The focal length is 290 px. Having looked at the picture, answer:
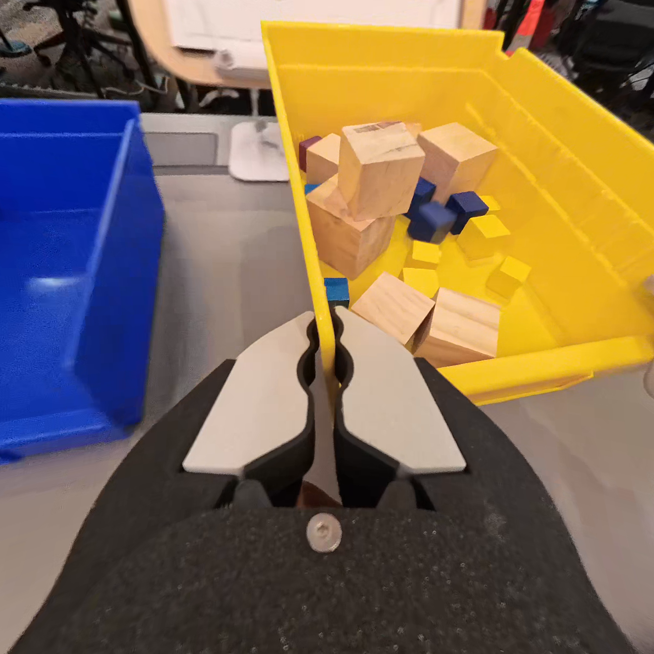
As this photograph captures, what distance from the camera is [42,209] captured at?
32.6 centimetres

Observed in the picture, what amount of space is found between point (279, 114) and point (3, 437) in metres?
0.237

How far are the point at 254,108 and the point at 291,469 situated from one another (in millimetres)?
434

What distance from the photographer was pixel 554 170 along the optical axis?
218mm

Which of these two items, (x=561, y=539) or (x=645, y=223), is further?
(x=645, y=223)

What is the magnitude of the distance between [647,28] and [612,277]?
297.7 centimetres

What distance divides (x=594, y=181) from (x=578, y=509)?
231mm

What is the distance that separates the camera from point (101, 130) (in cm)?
28.0

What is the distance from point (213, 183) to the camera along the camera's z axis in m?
0.389

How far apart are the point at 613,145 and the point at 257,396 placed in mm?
264

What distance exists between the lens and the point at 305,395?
0.263 ft

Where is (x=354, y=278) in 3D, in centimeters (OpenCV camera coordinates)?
(2.2, -3.8, 22.6)

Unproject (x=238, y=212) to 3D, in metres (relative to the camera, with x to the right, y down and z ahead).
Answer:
(-0.110, -0.141, 0.360)

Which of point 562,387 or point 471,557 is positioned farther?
point 562,387

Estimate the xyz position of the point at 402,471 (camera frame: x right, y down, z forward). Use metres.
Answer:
(0.016, 0.032, 0.062)

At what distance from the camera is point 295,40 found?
0.757ft

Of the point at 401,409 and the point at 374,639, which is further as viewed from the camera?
the point at 401,409

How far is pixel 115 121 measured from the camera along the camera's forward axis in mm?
277

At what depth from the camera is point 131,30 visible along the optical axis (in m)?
1.757

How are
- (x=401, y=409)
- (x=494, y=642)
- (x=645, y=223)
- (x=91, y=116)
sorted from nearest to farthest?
1. (x=494, y=642)
2. (x=401, y=409)
3. (x=645, y=223)
4. (x=91, y=116)

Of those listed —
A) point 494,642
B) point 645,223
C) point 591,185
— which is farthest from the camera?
point 591,185

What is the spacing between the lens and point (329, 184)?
0.208m

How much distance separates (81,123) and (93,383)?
10.73 inches
